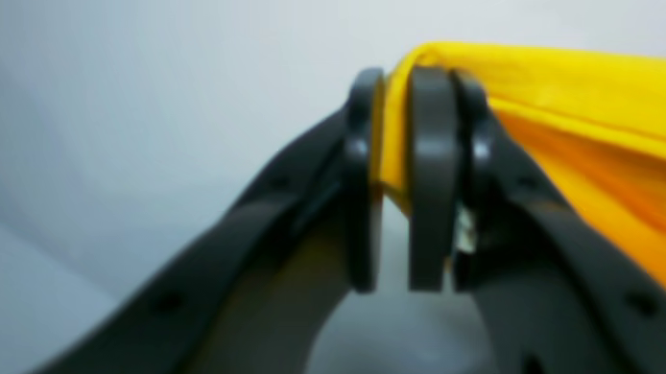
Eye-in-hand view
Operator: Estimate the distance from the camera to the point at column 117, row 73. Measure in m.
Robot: 0.564
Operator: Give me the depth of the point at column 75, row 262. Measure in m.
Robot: 0.701
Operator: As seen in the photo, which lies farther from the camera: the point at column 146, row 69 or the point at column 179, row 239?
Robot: point at column 179, row 239
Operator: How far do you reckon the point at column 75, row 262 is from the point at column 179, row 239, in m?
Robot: 0.139
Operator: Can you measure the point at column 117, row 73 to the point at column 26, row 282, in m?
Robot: 0.277
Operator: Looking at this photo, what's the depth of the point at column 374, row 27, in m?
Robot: 0.499
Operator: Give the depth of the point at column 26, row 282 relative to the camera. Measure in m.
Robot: 0.667
